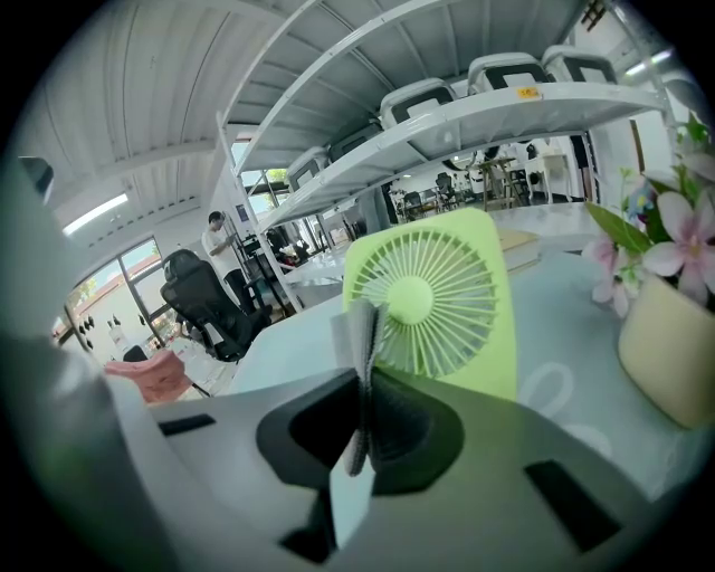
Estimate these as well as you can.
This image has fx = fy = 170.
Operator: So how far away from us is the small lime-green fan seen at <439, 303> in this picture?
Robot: around 0.11 m
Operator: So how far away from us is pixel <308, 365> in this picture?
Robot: around 0.22 m
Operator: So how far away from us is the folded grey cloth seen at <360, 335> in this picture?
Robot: around 0.10 m
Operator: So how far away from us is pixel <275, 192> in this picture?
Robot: around 4.41 m
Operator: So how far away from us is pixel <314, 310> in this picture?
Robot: around 0.38 m
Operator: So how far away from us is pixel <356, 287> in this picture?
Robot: around 0.15 m
